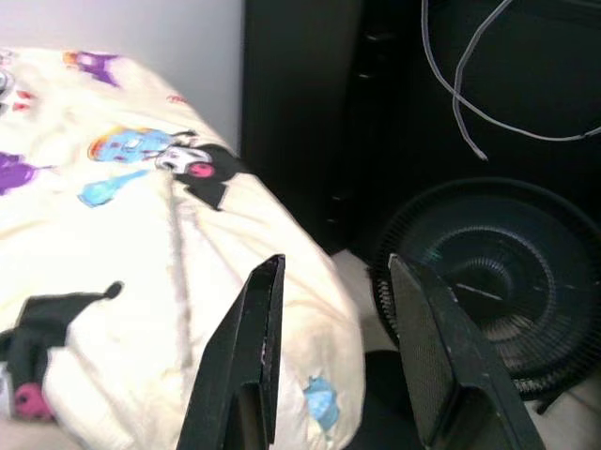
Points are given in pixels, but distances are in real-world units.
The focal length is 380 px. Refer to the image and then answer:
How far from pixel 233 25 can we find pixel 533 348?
1.04 metres

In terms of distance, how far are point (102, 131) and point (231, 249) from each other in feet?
1.21

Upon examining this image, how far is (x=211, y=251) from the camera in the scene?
1.509 feet

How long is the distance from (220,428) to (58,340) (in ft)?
1.13

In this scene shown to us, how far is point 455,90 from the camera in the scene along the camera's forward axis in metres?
0.80

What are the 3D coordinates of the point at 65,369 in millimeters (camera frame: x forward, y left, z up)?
(326, 203, -129)

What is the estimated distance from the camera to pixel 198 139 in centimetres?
71.4

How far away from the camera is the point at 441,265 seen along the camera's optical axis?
605mm

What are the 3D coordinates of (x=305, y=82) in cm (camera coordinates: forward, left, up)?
(94.0, -1.1, 34.3)

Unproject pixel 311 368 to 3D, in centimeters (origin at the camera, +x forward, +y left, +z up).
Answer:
(44.5, -1.2, -17.3)

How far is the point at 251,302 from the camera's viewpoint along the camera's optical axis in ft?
0.28

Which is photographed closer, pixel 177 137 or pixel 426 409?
pixel 426 409

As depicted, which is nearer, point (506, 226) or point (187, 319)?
point (187, 319)

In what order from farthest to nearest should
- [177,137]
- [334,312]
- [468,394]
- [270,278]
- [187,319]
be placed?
[177,137] > [334,312] > [187,319] > [270,278] > [468,394]

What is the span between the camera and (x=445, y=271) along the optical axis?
1.974 ft

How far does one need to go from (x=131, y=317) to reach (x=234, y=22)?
963 mm

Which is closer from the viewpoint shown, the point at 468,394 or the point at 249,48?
the point at 468,394

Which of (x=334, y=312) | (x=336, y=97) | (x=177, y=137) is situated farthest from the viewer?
(x=336, y=97)

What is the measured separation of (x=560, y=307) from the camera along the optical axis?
541mm

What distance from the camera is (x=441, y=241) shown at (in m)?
0.61

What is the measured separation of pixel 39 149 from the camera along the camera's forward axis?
0.61m

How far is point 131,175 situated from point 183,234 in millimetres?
111

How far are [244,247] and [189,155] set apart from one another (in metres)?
0.24
